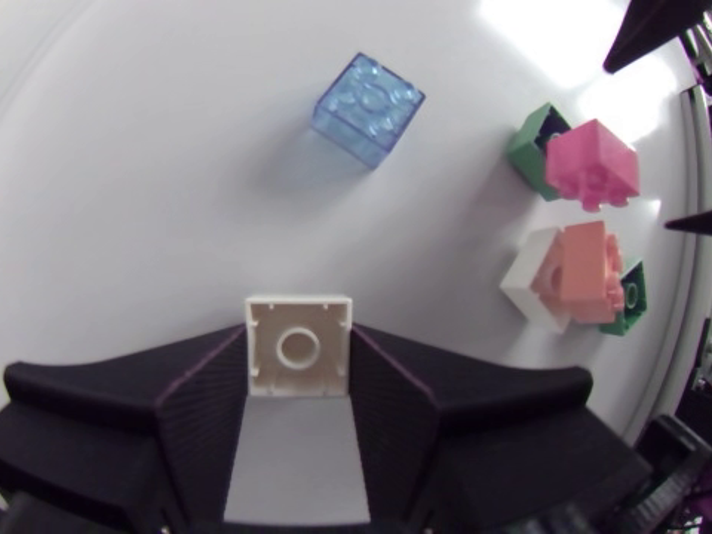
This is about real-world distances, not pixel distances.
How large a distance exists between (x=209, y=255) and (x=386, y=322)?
0.072 m

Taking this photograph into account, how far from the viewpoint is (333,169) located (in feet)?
0.410

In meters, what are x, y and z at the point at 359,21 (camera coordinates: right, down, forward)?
(0.007, -0.115, 0.129)

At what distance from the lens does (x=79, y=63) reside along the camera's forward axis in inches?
3.92

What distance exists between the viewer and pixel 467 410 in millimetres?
44

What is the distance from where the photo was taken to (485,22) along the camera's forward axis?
144 mm

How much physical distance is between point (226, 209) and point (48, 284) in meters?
0.090

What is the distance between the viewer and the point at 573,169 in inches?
4.10

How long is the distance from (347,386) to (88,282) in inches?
4.28

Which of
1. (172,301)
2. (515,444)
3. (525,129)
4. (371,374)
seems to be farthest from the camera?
(525,129)

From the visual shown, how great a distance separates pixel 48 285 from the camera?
9.9cm

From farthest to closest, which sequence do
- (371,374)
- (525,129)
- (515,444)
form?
(525,129)
(371,374)
(515,444)

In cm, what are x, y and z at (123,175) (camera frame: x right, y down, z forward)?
(-9.2, -3.6, 10.7)

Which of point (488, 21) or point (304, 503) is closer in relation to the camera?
point (304, 503)

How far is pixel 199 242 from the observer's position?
11.5 cm

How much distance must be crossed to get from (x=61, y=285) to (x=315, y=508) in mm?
149

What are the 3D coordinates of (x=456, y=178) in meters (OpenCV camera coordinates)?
(0.044, -0.036, 0.136)

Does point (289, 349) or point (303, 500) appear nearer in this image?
point (289, 349)

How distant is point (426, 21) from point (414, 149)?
7.6cm

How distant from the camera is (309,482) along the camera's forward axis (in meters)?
0.123

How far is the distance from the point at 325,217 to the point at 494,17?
16.1 cm

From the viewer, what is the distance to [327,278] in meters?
0.124
